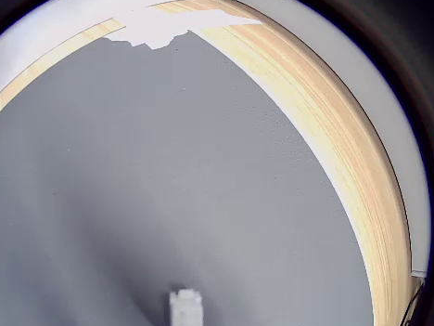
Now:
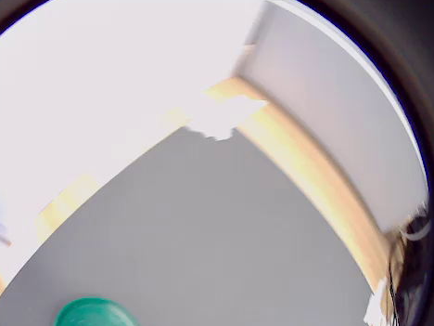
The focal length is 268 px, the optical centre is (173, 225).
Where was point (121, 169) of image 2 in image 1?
[4, 106]
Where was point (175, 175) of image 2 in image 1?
[56, 105]
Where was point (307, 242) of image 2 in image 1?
[302, 286]
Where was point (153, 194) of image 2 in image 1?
[16, 140]
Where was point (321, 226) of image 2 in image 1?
[343, 254]
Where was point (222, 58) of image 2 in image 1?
out of view
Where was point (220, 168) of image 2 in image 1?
[139, 90]
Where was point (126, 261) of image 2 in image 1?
out of view
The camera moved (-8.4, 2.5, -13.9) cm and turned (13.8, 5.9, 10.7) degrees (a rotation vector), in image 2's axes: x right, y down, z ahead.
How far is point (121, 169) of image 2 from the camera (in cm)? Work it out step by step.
In image 1: (4, 106)
Lens distortion: too large to triangulate
Depth by eye: about 24.9 cm
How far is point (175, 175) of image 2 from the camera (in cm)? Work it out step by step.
In image 1: (56, 105)
Lens distortion: too large to triangulate
Depth by eye: about 25.1 cm
